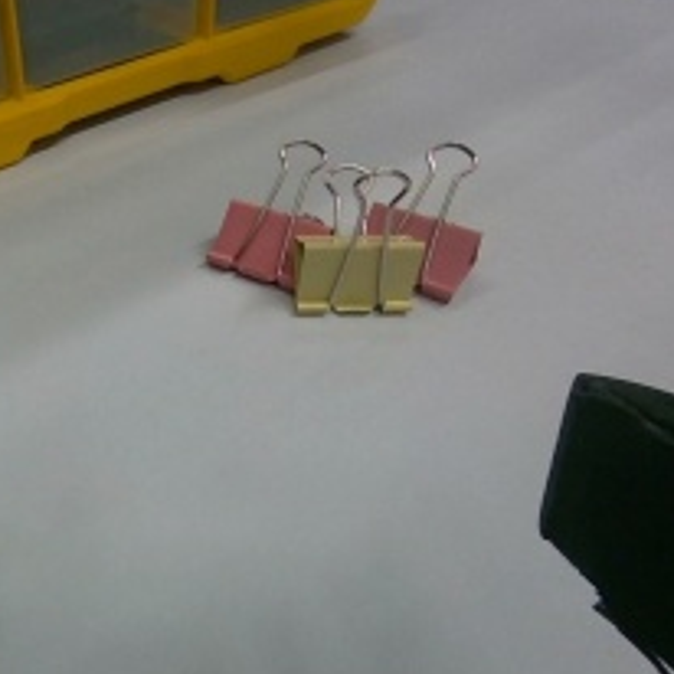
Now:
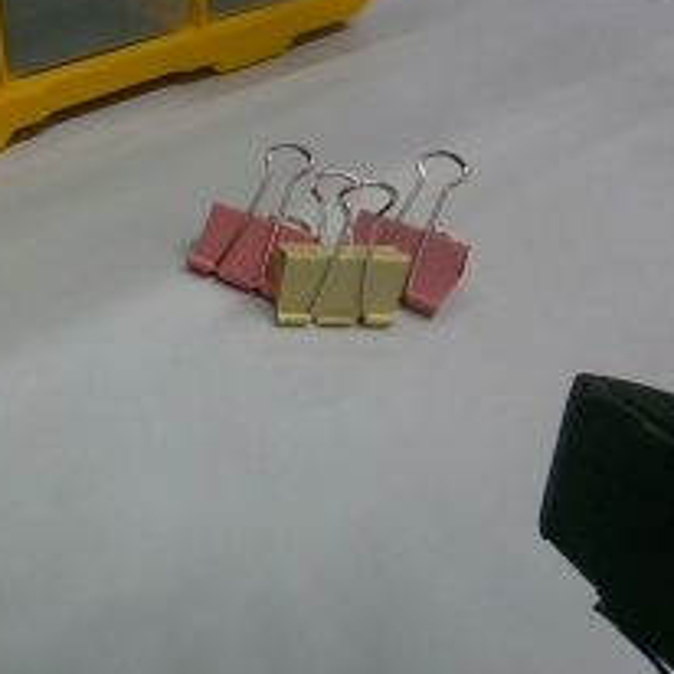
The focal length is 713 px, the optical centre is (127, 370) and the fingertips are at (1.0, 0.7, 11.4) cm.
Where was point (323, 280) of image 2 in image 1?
[340, 269]
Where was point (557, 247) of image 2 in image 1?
[567, 234]
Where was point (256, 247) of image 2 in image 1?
[274, 241]
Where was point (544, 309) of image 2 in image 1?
[557, 294]
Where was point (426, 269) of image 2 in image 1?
[440, 257]
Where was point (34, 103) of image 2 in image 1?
[52, 113]
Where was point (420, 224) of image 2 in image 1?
[432, 214]
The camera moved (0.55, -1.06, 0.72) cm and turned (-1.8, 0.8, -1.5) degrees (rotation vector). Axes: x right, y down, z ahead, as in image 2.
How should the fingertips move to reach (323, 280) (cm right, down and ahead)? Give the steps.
Same point in image 1: (340, 269)
Lens distortion: small
Without the rotation = (340, 269) rotated by (1.8, -0.8, 1.5) degrees = (333, 252)
Parallax in y = 252 − 280 = -28 px
Pixels from centre = 252 − 370 = -118 px
Depth = (focal length × move down − pixels from centre × move ahead) ÷ parallax = (713 × (-1.06) − (-118) × 0.72) ÷ (-28) = (-755.78 − (-84.96)) ÷ (-28) = -670.82 ÷ (-28) = 24.0 cm
Right of the camera = (x − centre x) × depth ÷ focal length = (323 − 127) × 24.0 ÷ 713 = 6.6 cm
Down from the camera = (y − centre y) × depth ÷ focal length = (280 − 370) × 24.0 ÷ 713 = -3.0 cm
Offset = (right, down, depth) − fingertips = (6.6, -3.0, 24.0) − (1.0, 0.7, 11.4) = (5.6, -3.7, 12.6) cm
Between the fingers? no
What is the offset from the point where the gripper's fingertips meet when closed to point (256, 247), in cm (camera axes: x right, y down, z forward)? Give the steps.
Same point in image 1: (274, 241)
Lens distortion: small
Without the rotation = (274, 241) rotated by (1.8, -0.8, 1.5) degrees = (268, 222)
Parallax in y = 222 − 247 = -25 px
Pixels from centre = 222 − 370 = -148 px
Depth = (focal length × move down − pixels from centre × move ahead) ÷ parallax = (713 × (-1.06) − (-148) × 0.72) ÷ (-25) = (-755.78 − (-106.56)) ÷ (-25) = -649.22 ÷ (-25) = 26.0 cm
Right of the camera = (x − centre x) × depth ÷ focal length = (256 − 127) × 26.0 ÷ 713 = 4.7 cm
Down from the camera = (y − centre y) × depth ÷ focal length = (247 − 370) × 26.0 ÷ 713 = -4.5 cm
Offset = (right, down, depth) − fingertips = (4.7, -4.5, 26.0) − (1.0, 0.7, 11.4) = (3.7, -5.2, 14.6) cm
Between the fingers? no
